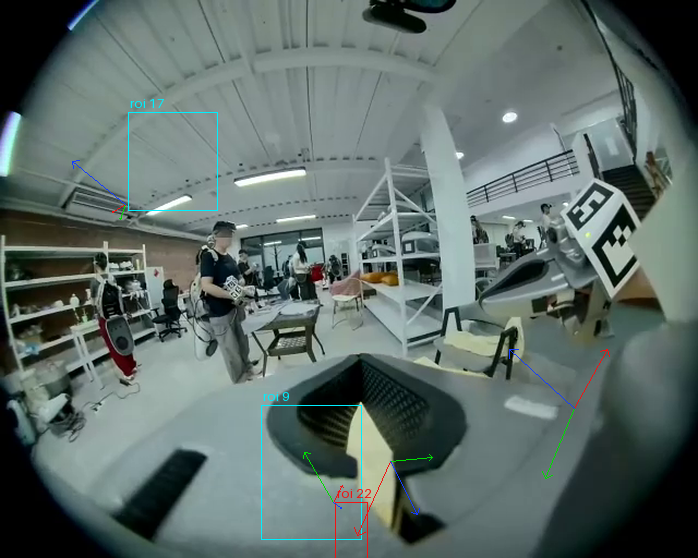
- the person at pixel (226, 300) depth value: 1.14 meters
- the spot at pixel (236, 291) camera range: 1.15 meters
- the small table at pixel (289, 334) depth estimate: 1.65 meters
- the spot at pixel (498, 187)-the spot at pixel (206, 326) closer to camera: The spot at pixel (206, 326)
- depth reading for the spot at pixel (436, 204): 1.49 meters
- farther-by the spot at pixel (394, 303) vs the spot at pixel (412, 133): 1.32 meters
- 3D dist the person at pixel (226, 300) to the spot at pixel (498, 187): 8.50 meters
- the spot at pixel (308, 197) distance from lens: 4.21 meters
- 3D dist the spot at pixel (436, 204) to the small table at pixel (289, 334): 2.05 meters
